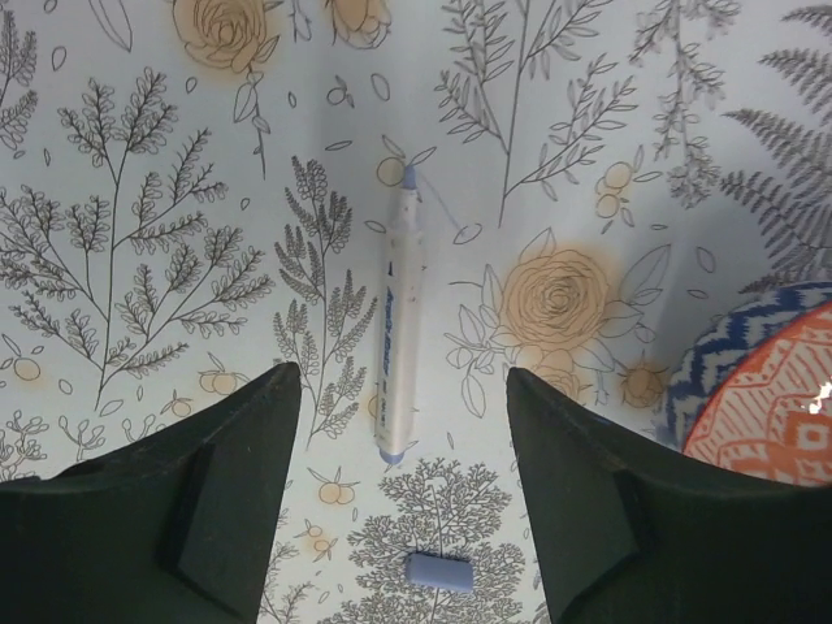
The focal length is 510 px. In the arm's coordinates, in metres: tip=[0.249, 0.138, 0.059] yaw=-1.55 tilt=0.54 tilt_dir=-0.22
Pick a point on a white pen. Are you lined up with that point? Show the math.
White pen: pixel (406, 237)
Where the gripper would land: (389, 336)
Offset right in the picture ≈ 0.006 m
Offset up in the picture ≈ 0.036 m
Picture right, in the arm's axes = (cos(yaw), sin(yaw)) = (cos(-1.55), sin(-1.55)) = (0.021, -1.000)
Picture up, in the arm's axes = (-sin(yaw), cos(yaw)) = (1.000, 0.021)
Move = offset right * picture right + offset up * picture up = 0.006 * (0.021, -1.000) + 0.036 * (1.000, 0.021) = (0.036, -0.005) m
Target = tip + move = (0.249, 0.138) + (0.036, -0.005) = (0.285, 0.133) m
Length of the move = sqrt(0.036^2 + (-0.005)^2) = 0.036 m
Lined up (within 0.02 m)? 0.036 >= 0.02, so no
